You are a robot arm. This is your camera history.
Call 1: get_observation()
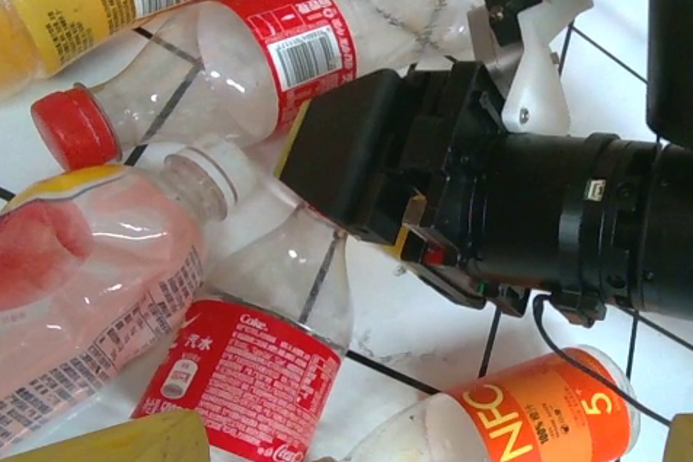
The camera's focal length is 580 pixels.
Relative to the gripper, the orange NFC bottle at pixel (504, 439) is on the right.
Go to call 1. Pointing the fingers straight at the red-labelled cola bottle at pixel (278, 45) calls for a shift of sixty-five millimetres to the left and thirty-five millimetres up.
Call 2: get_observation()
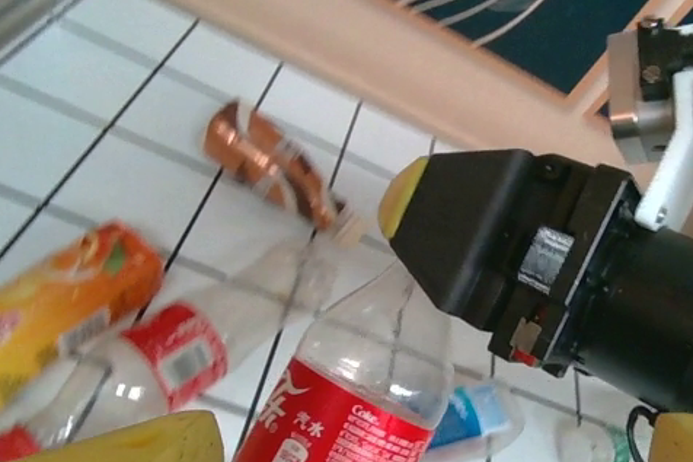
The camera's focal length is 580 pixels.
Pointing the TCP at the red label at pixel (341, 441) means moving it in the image down.
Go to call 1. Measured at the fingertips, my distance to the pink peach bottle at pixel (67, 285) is one hundred thirty-four millimetres.
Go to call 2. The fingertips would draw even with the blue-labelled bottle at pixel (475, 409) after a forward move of two hundred sixty-two millimetres.
